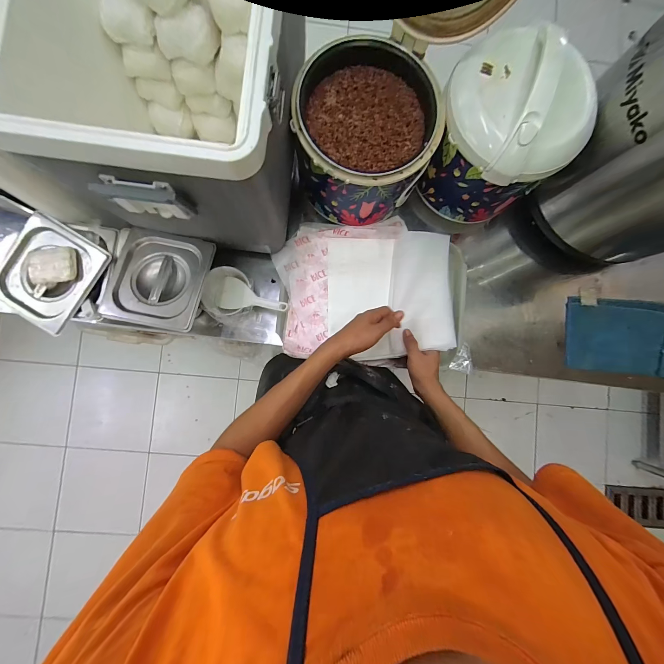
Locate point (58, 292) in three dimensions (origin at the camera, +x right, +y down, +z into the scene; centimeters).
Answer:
(-51.4, -7.4, 52.7)

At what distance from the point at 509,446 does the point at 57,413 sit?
242.1 centimetres

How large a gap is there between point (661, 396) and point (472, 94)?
186.9cm

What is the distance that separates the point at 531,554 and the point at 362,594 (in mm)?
97

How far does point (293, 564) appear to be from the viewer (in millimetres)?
166

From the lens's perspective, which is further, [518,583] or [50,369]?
[50,369]

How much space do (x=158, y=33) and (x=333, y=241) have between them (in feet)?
1.37

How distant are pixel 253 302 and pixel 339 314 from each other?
190mm

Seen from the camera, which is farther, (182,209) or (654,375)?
(654,375)

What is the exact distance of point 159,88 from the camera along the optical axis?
0.49 metres

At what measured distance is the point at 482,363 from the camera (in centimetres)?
65.5

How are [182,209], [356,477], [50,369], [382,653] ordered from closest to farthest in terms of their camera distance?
[382,653] < [356,477] < [182,209] < [50,369]

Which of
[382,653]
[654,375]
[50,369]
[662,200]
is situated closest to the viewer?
[382,653]

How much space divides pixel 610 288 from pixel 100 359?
236.3cm

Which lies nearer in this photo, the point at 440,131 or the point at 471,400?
the point at 440,131

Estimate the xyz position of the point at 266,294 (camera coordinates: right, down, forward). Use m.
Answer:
(-0.151, -0.088, 0.650)

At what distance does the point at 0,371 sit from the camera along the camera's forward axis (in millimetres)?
1482

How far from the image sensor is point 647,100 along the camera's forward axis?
1.496 ft

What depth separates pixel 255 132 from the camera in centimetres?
29.7

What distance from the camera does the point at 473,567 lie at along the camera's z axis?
151 mm

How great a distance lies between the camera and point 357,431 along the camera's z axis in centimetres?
30.7

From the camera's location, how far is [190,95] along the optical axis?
1.631 feet

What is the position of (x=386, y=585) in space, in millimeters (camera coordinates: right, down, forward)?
(29, 137, 152)
